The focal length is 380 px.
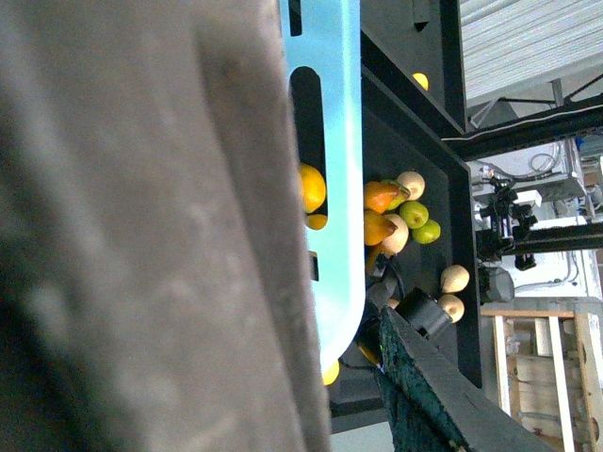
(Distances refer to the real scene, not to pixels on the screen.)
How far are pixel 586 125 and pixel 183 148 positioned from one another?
129.7cm

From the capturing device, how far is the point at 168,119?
0.285 ft

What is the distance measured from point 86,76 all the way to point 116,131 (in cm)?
1.2

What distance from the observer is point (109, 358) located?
7.2cm

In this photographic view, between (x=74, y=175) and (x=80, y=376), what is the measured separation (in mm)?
39

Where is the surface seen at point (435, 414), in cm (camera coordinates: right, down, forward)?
(2.5, 3.3, 6.8)

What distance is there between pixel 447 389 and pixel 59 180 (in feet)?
0.273

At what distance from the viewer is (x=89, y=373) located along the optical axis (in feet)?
0.236

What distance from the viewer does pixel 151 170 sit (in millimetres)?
82

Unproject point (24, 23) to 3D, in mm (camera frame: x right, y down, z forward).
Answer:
(-51, -39, 70)

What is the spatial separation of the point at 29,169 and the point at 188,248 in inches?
1.34

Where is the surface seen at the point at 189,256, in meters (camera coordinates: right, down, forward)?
(-0.025, 0.006, 0.087)

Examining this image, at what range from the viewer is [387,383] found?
0.089 meters

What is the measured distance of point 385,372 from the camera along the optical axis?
0.297 ft

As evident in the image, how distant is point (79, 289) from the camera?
72 mm

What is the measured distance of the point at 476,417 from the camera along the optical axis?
0.206 ft

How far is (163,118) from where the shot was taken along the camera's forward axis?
0.281ft
